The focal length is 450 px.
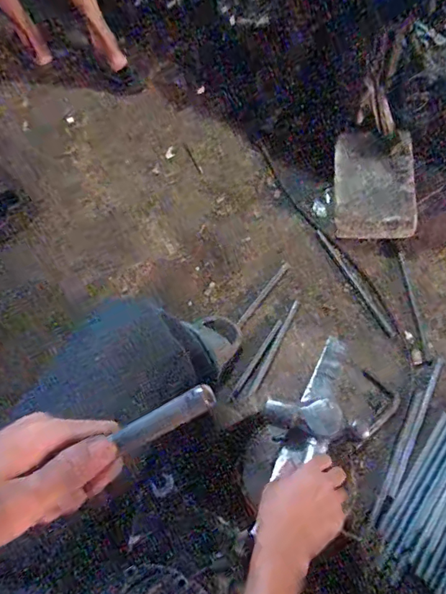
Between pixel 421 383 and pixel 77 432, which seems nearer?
pixel 77 432

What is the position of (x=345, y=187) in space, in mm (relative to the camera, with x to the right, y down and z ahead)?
(321, -278, 1197)

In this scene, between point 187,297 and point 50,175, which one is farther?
point 50,175

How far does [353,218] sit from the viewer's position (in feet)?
3.79

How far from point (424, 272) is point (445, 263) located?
6.3cm

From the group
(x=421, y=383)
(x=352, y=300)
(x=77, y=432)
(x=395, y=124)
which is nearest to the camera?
(x=77, y=432)

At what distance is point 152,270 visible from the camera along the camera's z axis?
1.19 m

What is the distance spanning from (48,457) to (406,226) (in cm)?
103.3

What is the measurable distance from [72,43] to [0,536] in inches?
57.56

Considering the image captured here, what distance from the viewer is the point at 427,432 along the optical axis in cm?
89.3

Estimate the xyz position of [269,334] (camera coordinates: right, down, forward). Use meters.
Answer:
(0.112, 0.093, 1.049)

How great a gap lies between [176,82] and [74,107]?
0.999ft

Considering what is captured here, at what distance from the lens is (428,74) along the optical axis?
3.937 ft

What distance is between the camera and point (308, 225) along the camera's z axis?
1212 mm

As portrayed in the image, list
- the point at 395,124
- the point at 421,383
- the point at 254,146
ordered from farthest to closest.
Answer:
the point at 254,146
the point at 395,124
the point at 421,383

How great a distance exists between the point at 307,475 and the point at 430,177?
103.1 cm

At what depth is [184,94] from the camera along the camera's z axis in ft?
4.67

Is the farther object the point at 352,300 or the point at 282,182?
the point at 282,182

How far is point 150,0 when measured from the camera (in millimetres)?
1376

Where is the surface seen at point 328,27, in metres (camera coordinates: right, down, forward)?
(0.287, -0.705, 1.282)

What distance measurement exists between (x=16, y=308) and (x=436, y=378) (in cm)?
87.4

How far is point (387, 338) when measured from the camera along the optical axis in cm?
103.6

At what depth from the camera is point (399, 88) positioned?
121.4cm
